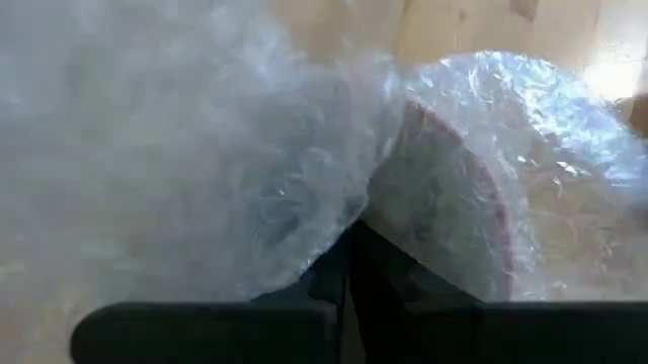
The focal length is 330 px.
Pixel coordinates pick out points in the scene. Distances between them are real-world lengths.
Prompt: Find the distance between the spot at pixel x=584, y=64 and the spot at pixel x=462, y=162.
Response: 20.0 centimeters

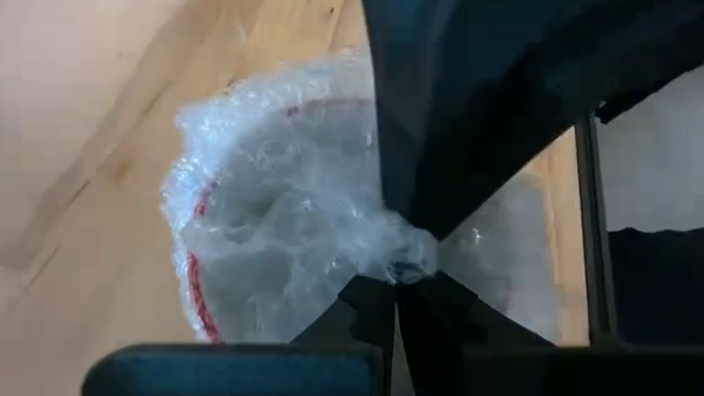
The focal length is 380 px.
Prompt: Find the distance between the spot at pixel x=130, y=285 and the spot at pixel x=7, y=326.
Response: 5.1 centimeters

